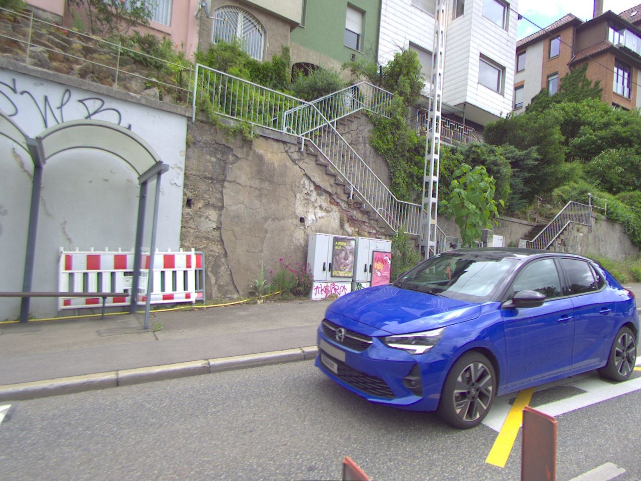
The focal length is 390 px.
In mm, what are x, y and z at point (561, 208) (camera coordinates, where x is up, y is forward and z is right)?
(1509, 18986, 11770)

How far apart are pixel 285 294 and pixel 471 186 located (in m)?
7.01

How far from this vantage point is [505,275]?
17.4ft

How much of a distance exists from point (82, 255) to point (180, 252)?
62.5 inches

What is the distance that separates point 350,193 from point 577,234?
41.8 ft

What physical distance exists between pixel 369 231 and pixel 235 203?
3.81 m

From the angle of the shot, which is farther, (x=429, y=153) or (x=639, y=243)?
(x=639, y=243)

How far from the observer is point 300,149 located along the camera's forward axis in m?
9.41

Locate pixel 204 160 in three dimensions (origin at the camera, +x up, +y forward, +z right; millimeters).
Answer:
(1544, 8001, -2335)

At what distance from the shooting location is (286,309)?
24.2 feet

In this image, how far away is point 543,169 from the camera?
1561cm

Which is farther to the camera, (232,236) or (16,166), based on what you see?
(232,236)

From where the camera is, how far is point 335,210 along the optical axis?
9873mm

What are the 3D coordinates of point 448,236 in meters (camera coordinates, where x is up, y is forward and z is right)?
(0.11, 12.11, 3.96)

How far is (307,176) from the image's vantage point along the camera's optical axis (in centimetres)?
946

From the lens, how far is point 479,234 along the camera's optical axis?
527 inches

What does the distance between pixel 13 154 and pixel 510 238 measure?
16863mm

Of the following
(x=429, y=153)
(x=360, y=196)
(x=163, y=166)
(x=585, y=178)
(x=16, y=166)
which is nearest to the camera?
(x=163, y=166)

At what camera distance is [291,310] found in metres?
7.23

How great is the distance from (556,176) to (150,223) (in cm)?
1614

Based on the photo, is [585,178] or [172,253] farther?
[585,178]

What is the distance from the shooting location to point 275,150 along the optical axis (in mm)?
8955

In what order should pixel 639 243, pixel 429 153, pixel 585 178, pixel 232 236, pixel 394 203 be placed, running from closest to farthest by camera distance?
pixel 232 236 → pixel 429 153 → pixel 394 203 → pixel 639 243 → pixel 585 178
